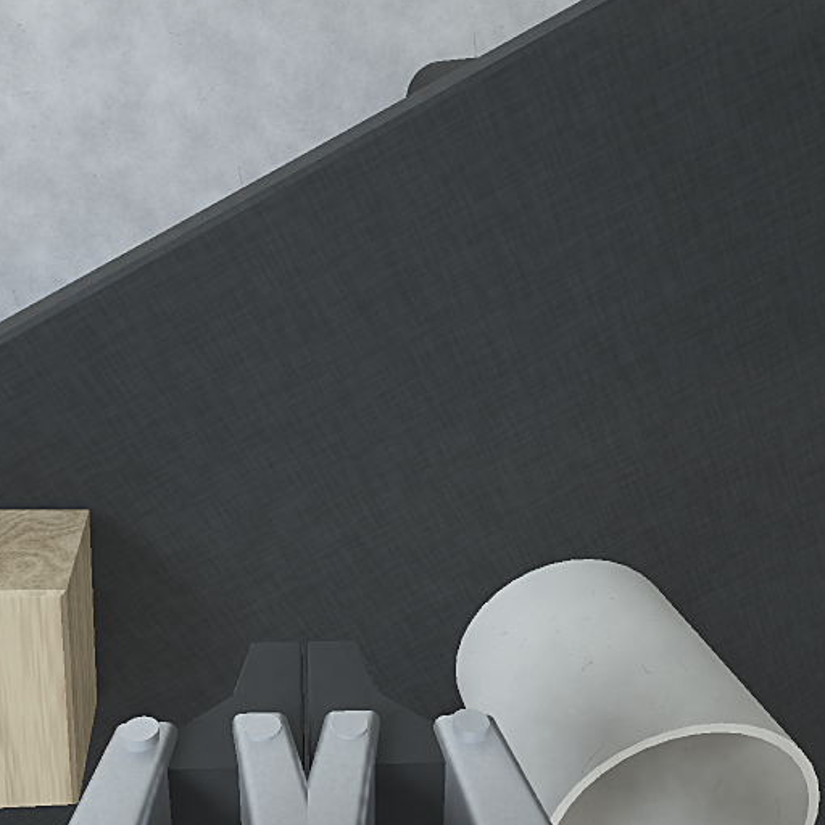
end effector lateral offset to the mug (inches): 3.4 to the right
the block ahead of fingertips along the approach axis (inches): 3.0
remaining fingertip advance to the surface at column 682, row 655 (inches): 3.6
